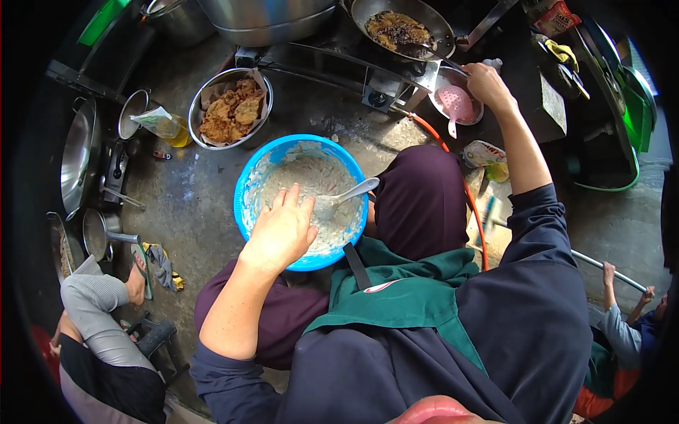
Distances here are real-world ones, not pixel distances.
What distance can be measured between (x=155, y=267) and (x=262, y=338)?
0.795 m

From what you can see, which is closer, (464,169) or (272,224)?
(272,224)

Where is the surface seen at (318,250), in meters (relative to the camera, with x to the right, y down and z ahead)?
(-0.067, 0.078, 0.528)

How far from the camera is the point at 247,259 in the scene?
230 millimetres

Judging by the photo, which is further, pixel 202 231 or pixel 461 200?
pixel 202 231

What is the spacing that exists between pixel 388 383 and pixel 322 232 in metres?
0.433

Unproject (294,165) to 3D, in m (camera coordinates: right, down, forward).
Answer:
(-0.130, -0.132, 0.526)

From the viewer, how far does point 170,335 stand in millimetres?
636

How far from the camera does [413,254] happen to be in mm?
363

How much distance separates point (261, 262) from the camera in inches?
9.18

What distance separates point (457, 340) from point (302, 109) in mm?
765

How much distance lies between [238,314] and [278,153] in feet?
1.203

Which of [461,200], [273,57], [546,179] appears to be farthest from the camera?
[273,57]

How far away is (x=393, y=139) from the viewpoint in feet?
2.359

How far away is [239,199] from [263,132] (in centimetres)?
37.3

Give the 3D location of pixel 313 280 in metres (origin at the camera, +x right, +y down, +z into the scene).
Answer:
(-0.116, 0.223, 0.748)

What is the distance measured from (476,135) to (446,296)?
72.5cm

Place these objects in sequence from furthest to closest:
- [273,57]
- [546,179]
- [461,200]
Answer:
[273,57]
[461,200]
[546,179]

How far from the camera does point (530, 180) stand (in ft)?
0.755

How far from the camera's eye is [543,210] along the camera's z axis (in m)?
0.210

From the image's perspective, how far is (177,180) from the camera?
0.650 meters

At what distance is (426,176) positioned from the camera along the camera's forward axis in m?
0.297
